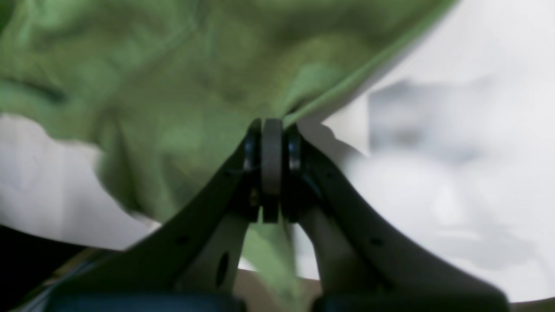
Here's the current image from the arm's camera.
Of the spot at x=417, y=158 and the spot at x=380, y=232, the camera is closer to the spot at x=380, y=232.
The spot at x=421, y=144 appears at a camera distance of 0.14 m.
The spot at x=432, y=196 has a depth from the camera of 0.14 m.
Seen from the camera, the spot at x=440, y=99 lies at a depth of 0.13 m.
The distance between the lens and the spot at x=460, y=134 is 0.13 m.
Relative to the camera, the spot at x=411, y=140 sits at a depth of 0.14 m.
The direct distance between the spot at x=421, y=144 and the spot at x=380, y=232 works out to 0.10 m.
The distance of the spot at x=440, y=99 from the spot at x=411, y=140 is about 0.03 m.
